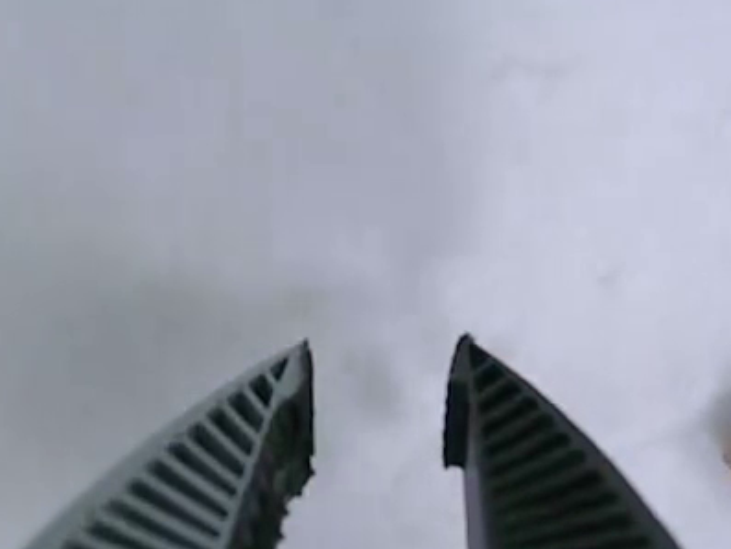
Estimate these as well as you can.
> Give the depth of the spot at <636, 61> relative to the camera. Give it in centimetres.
14.8 centimetres
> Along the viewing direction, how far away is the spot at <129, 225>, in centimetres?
15.8 centimetres
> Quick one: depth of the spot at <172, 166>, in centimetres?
15.5 centimetres
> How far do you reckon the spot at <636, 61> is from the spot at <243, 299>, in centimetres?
8.5 centimetres
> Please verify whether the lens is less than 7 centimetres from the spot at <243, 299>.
nope
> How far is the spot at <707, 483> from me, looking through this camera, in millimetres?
162 millimetres
